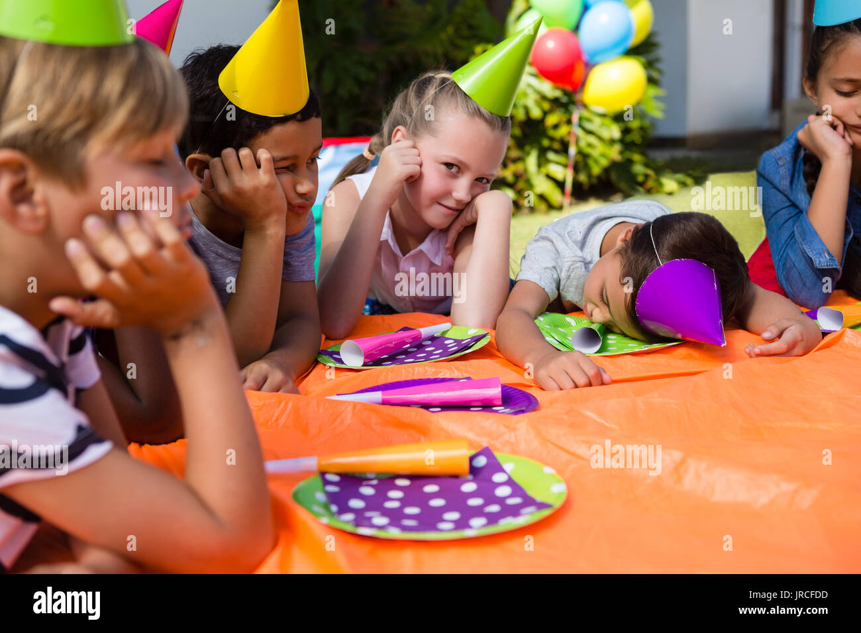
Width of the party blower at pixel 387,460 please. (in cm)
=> About 2.7 cm.
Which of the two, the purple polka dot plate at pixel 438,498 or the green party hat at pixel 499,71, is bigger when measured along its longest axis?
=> The purple polka dot plate.
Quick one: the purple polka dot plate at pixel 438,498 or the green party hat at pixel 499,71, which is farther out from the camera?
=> The green party hat.
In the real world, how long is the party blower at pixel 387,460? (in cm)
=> About 20.1 cm.
